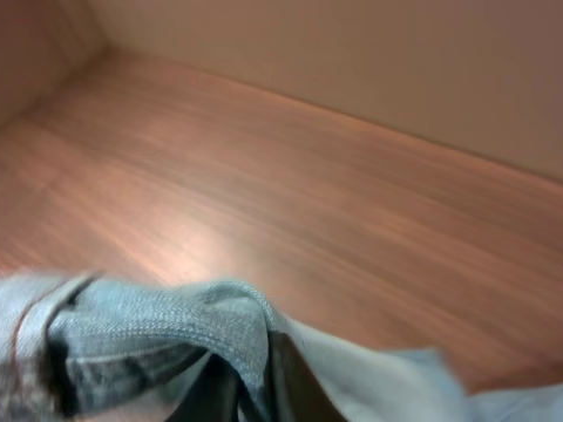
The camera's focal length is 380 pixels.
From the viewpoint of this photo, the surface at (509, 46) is 403 mm away.
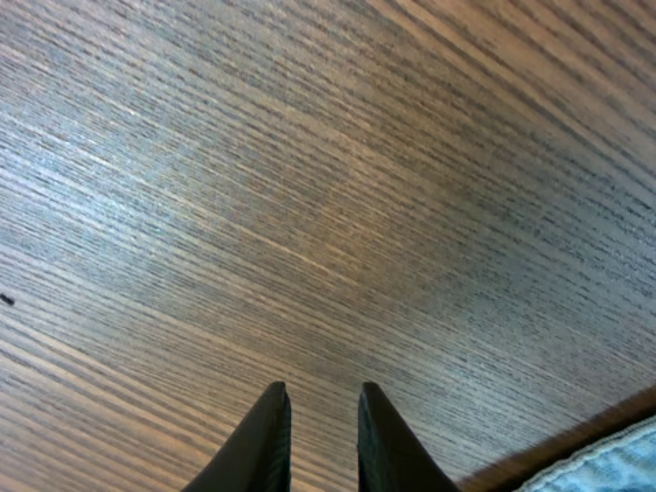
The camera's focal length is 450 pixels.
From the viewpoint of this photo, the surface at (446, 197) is 101 mm away.
